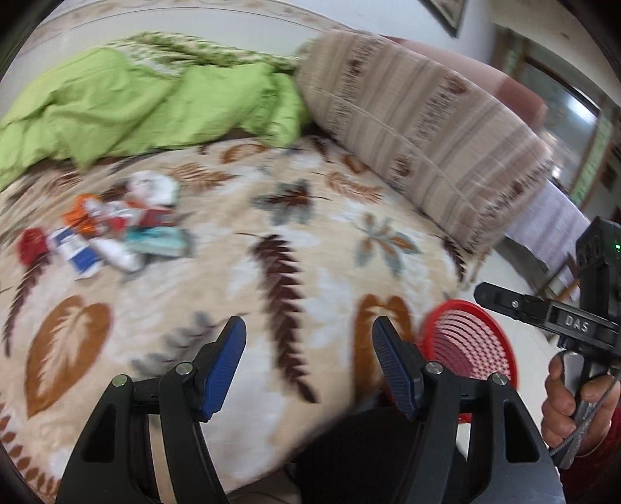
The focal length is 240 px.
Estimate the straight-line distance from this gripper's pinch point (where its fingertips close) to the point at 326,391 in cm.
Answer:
13.1

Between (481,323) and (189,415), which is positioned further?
(481,323)

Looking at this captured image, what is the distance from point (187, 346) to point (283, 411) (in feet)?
0.360

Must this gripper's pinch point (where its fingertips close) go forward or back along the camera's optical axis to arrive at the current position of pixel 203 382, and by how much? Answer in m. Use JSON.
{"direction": "back", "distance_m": 0.062}

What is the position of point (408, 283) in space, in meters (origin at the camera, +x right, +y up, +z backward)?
(0.154, -0.039, -0.346)

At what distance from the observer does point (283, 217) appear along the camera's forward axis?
390 mm

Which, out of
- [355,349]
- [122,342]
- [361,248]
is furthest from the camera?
[361,248]

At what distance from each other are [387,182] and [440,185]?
7.39 inches

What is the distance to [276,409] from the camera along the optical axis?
187mm

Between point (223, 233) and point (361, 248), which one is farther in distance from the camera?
point (361, 248)

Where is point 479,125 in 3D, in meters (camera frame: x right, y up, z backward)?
(0.354, 0.279, -0.346)

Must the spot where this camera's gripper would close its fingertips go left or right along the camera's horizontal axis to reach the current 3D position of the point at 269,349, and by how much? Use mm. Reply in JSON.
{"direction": "left", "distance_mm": 40}

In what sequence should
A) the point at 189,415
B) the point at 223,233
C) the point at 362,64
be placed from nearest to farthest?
the point at 189,415
the point at 223,233
the point at 362,64

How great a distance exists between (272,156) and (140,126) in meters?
0.377

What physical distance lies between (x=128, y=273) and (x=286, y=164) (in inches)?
17.04

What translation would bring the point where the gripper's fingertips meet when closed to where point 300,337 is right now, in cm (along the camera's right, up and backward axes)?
(-0.9, -4.8, -11.0)

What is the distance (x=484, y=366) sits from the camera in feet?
1.019

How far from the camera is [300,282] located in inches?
11.55

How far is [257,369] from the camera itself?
0.206 metres

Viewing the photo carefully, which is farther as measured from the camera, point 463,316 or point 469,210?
point 469,210

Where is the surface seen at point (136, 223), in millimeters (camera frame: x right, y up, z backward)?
(-206, 42, -226)

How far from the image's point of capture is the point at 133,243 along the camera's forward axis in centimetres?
22.1

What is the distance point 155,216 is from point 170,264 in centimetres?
6.7

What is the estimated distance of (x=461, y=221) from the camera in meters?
0.435

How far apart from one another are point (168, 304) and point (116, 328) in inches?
2.72

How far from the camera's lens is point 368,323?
27.5cm

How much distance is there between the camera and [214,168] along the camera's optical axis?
18.22 inches
